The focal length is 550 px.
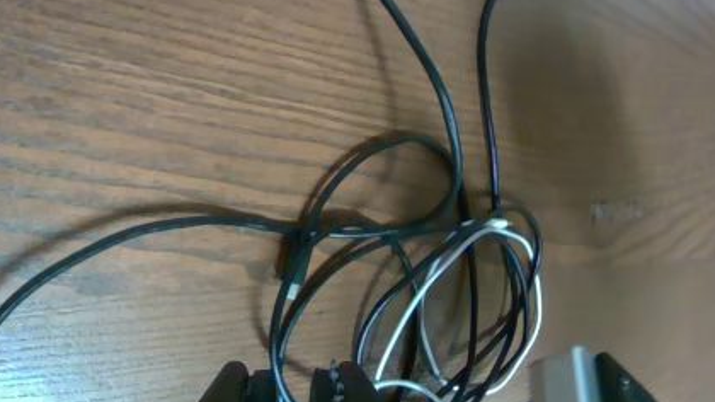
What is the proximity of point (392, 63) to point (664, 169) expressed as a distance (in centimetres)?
34.5

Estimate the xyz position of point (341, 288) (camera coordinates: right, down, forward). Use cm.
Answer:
(-1.0, 4.9, 30.9)

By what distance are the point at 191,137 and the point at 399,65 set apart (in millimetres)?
132

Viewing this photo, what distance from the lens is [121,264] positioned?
22.9cm

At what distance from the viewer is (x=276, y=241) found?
27.9 cm

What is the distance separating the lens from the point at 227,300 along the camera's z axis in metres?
0.264

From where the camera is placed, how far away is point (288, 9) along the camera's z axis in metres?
0.267

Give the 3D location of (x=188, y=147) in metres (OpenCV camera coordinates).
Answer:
(-0.077, -0.024, 0.242)

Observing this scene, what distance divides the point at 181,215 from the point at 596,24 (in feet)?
1.158

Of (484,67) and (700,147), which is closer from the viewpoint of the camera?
(484,67)

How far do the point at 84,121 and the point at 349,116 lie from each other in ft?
0.450

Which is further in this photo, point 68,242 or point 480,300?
point 480,300

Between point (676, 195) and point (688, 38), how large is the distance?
0.144 metres

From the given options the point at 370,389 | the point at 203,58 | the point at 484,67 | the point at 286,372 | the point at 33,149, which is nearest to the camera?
the point at 370,389

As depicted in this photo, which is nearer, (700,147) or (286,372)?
(286,372)

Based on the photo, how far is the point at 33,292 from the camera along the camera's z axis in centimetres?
20.7

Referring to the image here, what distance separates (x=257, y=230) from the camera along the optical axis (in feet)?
0.887

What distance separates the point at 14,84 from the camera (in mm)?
195

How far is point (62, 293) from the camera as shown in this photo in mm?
215

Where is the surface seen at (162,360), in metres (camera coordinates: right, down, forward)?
(-0.090, 0.073, 0.246)

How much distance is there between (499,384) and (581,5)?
0.280 m

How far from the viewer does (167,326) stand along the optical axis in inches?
9.69

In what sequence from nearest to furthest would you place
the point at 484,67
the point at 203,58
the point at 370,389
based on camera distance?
the point at 370,389 < the point at 203,58 < the point at 484,67
